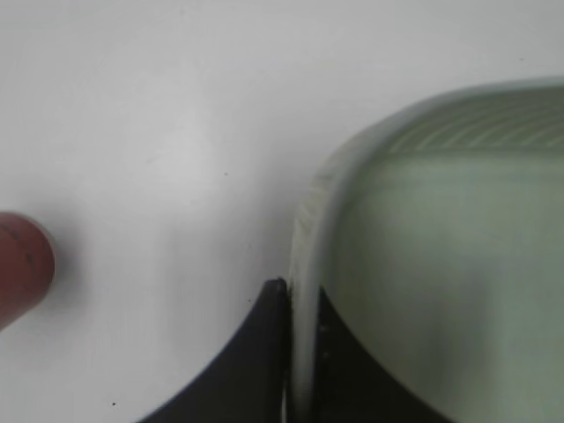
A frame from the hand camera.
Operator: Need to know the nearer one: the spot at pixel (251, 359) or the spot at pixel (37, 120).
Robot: spot at pixel (251, 359)
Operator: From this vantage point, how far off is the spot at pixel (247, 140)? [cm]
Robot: 25.1
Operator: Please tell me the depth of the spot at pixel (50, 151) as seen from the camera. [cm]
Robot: 24.5
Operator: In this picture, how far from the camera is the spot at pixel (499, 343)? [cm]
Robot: 20.0
